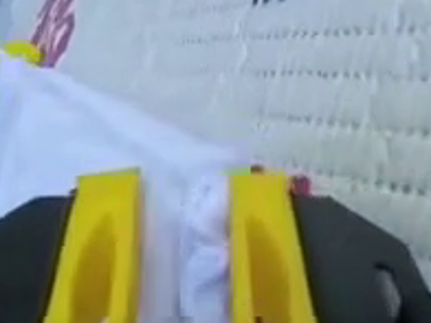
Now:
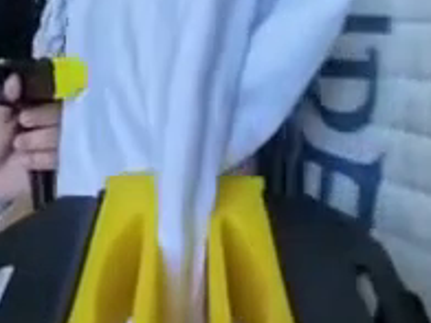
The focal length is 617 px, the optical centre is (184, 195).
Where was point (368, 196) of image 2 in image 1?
out of view
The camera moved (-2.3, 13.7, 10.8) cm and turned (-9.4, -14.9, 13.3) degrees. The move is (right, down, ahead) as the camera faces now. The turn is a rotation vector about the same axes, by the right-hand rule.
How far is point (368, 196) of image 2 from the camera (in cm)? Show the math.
Same point in image 1: out of view, so can't triangulate
Depth: about 13.8 cm
